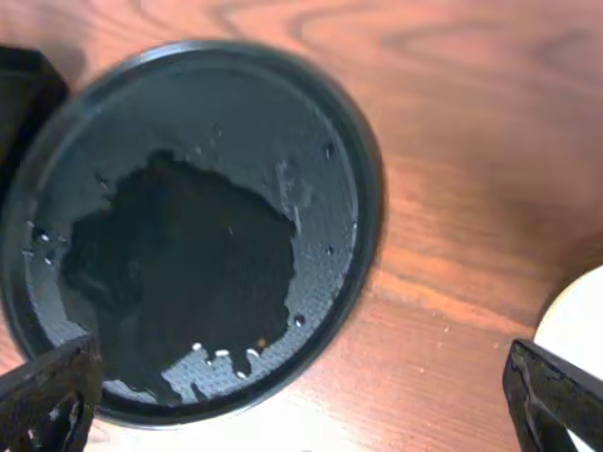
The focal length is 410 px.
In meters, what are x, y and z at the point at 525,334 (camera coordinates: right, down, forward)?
(0.169, 0.082, 0.308)

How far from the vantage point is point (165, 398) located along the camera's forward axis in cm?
33.5

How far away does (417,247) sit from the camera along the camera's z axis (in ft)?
1.110

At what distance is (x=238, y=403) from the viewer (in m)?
0.321

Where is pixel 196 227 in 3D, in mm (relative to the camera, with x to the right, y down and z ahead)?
(-96, 2, 373)

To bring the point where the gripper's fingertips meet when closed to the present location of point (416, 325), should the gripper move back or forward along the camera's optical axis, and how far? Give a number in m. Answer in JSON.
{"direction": "forward", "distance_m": 0.227}

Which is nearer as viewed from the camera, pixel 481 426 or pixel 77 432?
pixel 77 432

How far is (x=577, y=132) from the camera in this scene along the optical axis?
0.343m

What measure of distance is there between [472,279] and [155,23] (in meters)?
0.425

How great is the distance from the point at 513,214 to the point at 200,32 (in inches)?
14.31

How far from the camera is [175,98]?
16.19 inches

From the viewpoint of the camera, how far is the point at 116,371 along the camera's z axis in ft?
1.142

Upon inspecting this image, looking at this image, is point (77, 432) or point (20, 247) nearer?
point (77, 432)

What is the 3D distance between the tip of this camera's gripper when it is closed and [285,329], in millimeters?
245

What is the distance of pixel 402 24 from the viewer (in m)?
0.399

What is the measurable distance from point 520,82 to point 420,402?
288 millimetres

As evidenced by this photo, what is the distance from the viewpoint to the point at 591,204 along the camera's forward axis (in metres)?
0.326

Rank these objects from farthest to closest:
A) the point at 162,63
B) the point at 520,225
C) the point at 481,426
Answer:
1. the point at 162,63
2. the point at 520,225
3. the point at 481,426

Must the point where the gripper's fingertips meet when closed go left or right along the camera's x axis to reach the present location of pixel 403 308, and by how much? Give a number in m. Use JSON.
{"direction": "right", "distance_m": 0.083}

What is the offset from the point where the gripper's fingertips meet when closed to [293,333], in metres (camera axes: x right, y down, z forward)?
(-0.006, 0.053, 0.237)

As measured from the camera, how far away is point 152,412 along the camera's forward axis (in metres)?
0.333

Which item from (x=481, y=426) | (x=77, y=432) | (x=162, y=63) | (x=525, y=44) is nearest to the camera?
(x=77, y=432)

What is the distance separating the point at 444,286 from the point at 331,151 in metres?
0.152

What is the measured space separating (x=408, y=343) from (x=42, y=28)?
0.540 meters

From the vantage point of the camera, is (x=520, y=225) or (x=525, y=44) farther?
(x=525, y=44)

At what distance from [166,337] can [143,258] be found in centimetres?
7.6

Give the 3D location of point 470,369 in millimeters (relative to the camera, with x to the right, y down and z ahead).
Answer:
(127, 108, 307)
